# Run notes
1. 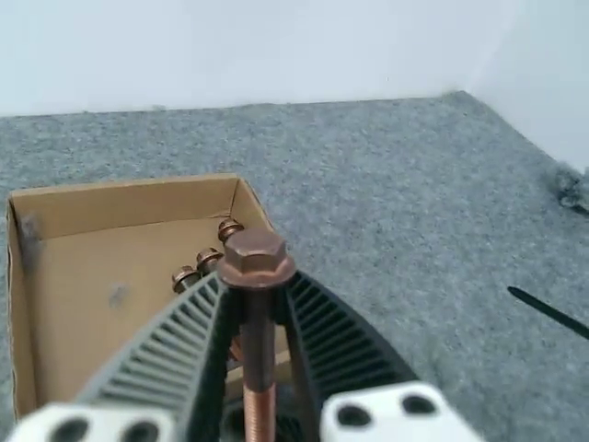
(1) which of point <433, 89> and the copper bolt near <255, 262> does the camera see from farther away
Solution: point <433, 89>
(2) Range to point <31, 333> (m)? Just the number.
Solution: 0.242
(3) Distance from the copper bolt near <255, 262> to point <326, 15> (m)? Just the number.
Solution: 0.390
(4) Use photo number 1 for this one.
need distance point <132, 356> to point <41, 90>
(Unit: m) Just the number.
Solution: 0.346
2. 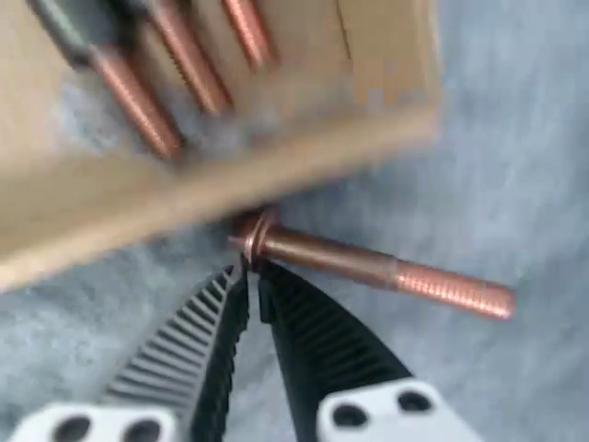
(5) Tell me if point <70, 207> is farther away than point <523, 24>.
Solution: No.
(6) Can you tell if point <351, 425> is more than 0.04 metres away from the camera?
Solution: Yes.
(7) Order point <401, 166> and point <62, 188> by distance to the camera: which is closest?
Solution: point <62, 188>
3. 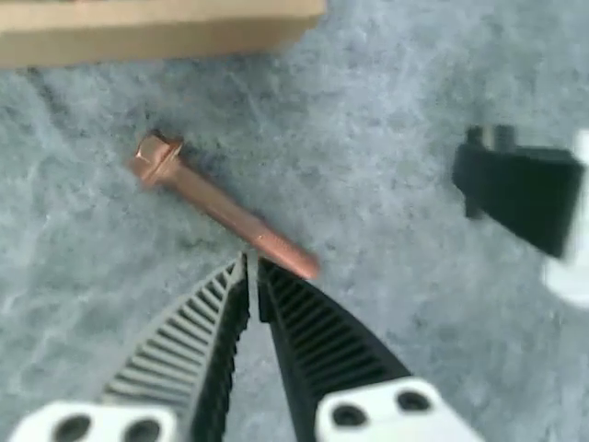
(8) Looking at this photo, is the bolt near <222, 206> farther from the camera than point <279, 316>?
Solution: Yes.
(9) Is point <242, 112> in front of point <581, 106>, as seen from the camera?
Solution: Yes.
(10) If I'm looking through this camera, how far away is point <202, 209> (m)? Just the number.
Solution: 0.157
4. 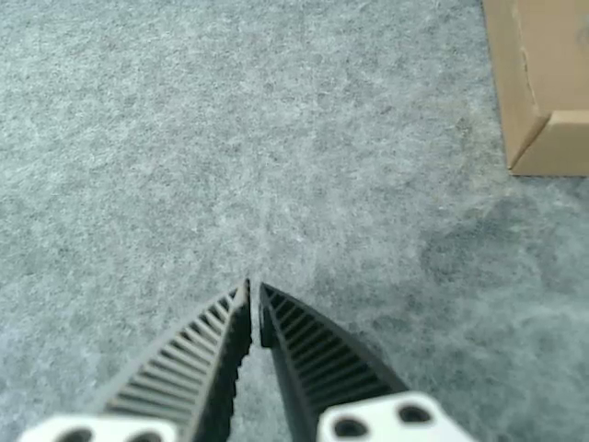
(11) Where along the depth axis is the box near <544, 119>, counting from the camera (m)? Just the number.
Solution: 0.145
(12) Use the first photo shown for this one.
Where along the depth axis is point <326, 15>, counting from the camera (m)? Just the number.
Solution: 0.424
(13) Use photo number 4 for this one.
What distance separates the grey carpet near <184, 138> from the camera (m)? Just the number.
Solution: 0.186
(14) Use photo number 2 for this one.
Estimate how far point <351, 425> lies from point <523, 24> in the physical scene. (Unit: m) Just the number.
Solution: 0.150
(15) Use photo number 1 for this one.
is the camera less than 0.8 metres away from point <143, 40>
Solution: Yes.
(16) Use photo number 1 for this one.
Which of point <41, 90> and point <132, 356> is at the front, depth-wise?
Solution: point <132, 356>
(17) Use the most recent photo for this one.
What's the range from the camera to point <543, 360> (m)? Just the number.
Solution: 0.145
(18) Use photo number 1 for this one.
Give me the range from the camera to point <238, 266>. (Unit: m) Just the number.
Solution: 0.109
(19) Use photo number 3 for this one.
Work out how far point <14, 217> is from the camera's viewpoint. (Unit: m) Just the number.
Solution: 0.147
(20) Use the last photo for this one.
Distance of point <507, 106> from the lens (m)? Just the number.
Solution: 0.174
